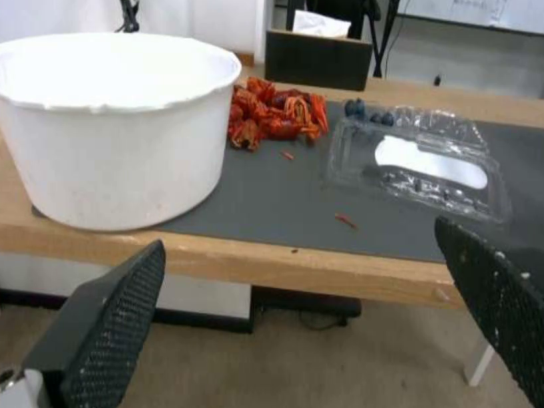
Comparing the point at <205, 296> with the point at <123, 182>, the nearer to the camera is the point at <123, 182>.
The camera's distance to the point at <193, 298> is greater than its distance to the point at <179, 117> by thirty-seven inches.
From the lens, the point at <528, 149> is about twenty-two inches away.
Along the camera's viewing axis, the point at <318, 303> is fifty-one inches out.
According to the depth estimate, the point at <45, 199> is ten inches from the camera.
